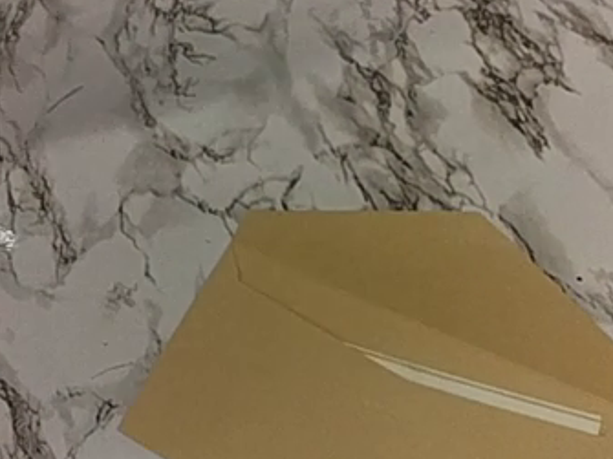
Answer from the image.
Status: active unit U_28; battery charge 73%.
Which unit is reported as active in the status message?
U_28
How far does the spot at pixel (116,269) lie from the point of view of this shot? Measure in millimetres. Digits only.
321
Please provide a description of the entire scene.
A tan paper envelope rests on a pale surface with a dark, marble-like veined pattern. Its flap is visible, along with a white strip near the edge of the flap. The envelope extends beyond the edge of the picture, and the upper part of the surface is bare.
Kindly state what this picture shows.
The picture shows a tan envelope with a white strip along its flap, lying on a marble-patterned surface.
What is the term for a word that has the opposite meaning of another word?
Such a word is called an antonym.
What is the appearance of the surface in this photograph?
White and grey marble pattern
